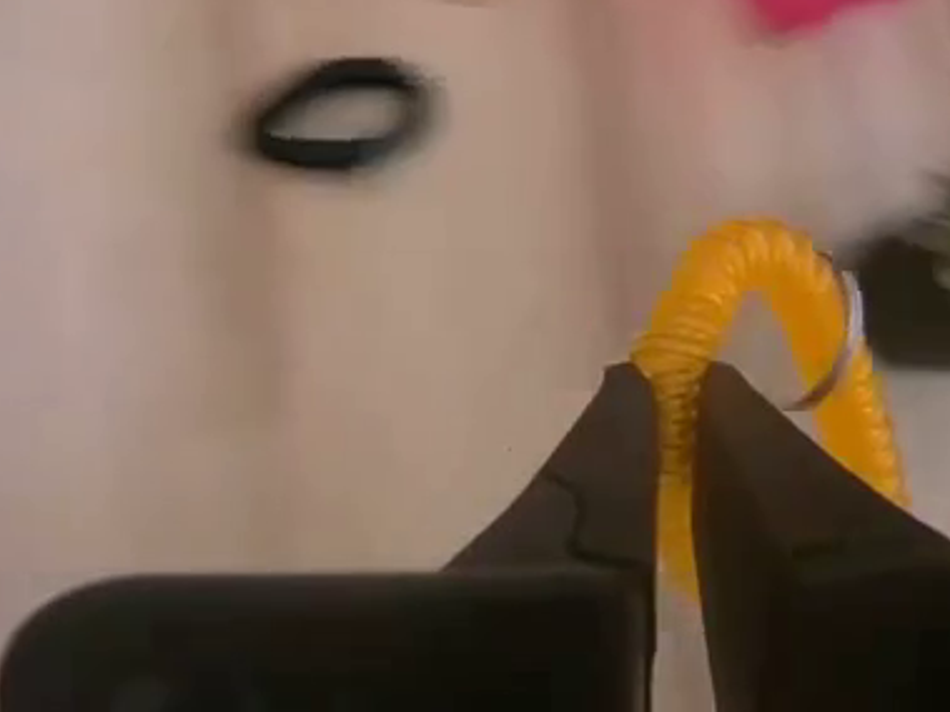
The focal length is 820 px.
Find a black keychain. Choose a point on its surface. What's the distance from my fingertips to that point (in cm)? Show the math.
Where the fingertips would meet: pixel (662, 404), depth ~ 10.9 cm
Black keychain: pixel (349, 73), depth ~ 25.9 cm
Forward = object depth - fingertip depth = 25.9 - 10.9 = 15.0 cm
Right of the fingertips ~ -8.5 cm
Down from the fingertips ~ -8.0 cm
Straight-line distance = sqrt(forward**2 + right**2 + down**2) = sqrt(15.0**2 + (-8.5)**2 + (-8.0)**2) = 19.0 cm
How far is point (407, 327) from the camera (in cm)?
25.7
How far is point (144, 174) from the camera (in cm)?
23.1
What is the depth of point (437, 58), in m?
0.282
